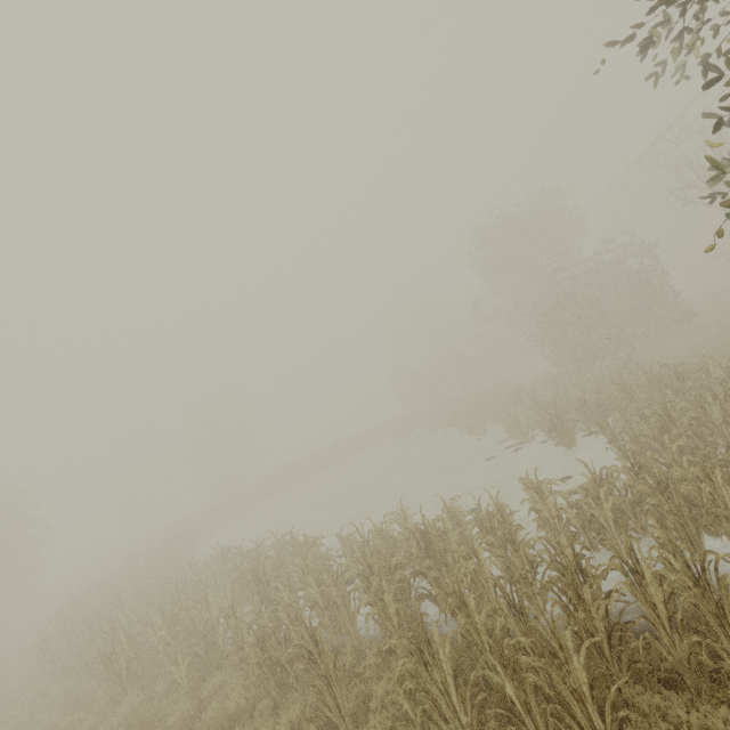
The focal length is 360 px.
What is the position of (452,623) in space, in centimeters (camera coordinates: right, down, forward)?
(177, 523, 739)

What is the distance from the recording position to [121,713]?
26.9 feet

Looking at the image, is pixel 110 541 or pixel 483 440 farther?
pixel 110 541

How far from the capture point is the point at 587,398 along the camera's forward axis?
13750mm

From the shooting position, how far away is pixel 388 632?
22.9ft

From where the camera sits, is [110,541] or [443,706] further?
[110,541]

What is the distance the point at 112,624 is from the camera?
11430 millimetres

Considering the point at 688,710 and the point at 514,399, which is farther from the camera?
the point at 514,399

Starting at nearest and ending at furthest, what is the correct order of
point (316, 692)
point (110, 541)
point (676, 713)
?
point (676, 713) → point (316, 692) → point (110, 541)

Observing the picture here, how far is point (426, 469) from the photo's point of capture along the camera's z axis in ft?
70.1

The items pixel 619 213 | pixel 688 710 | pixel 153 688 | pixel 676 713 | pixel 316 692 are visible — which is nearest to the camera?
pixel 676 713

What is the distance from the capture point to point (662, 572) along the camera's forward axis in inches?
175

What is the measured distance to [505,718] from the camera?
14.8 ft

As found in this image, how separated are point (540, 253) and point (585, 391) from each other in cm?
1781

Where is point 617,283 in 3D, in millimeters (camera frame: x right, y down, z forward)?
(15282, -4933, 22078)

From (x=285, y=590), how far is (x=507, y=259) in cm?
2626

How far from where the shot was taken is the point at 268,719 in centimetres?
616

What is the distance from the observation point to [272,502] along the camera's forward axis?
105ft
